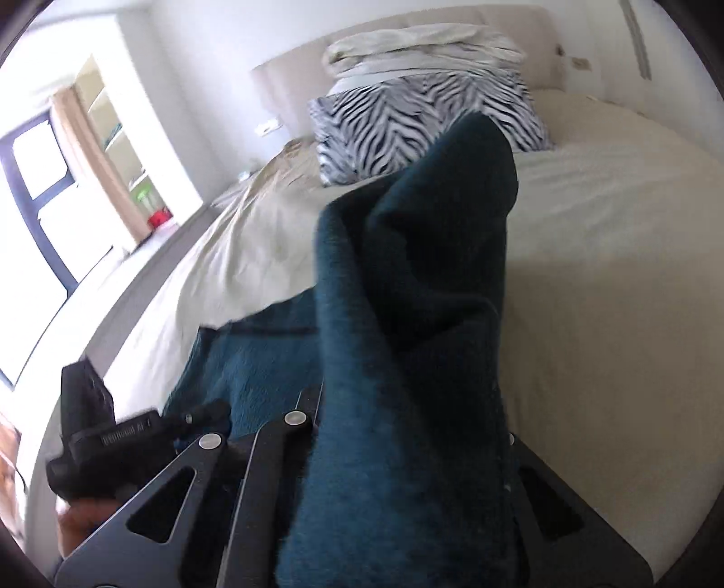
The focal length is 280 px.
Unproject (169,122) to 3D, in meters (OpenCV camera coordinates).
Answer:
(-1.308, -1.189, 1.376)

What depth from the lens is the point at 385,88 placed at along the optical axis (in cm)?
57.0

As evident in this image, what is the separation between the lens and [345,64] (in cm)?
66.6

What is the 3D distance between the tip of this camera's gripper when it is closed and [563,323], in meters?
0.194

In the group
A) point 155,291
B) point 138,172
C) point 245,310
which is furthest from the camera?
point 138,172

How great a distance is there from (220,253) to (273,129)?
1547 mm

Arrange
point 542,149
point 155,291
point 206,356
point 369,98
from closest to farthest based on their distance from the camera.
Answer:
1. point 206,356
2. point 542,149
3. point 369,98
4. point 155,291

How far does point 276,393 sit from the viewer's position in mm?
244

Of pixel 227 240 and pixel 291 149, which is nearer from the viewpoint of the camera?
pixel 227 240

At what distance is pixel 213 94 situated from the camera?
1482mm

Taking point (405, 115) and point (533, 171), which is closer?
point (533, 171)

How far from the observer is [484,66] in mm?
539

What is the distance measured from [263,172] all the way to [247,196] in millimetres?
273

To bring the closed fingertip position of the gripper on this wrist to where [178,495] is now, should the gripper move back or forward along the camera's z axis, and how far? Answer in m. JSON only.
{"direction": "back", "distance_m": 0.082}

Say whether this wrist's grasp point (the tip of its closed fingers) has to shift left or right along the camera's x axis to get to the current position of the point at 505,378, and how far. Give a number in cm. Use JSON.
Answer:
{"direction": "right", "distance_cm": 11.4}

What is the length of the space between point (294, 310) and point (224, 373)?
0.113 m

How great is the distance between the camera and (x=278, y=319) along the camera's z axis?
0.328 metres

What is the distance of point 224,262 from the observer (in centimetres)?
52.8

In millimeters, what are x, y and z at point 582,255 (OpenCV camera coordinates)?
(254, -40, 239)

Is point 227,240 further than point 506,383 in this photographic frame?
Yes

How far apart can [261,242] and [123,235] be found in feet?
6.818

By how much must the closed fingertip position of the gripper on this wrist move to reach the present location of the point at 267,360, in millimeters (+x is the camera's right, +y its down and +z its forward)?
(-95, 36, 151)

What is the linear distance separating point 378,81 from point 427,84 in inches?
5.71

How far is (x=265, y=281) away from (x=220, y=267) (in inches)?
6.96

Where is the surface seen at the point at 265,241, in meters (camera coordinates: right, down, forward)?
(-0.181, -0.101, 0.537)

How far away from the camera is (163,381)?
31.4cm

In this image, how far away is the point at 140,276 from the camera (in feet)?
3.720
